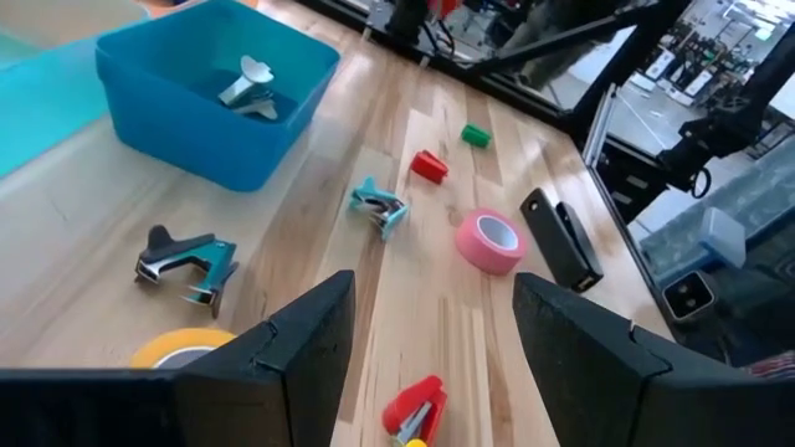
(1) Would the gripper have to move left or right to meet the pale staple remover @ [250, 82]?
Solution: left
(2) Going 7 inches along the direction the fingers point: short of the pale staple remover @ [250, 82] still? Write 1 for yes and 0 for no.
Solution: 1
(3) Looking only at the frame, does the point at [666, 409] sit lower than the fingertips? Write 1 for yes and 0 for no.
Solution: 1
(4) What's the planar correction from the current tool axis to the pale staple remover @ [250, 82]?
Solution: left 5.7 inches, then up 2.2 inches
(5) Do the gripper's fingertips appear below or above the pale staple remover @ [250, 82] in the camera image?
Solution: below
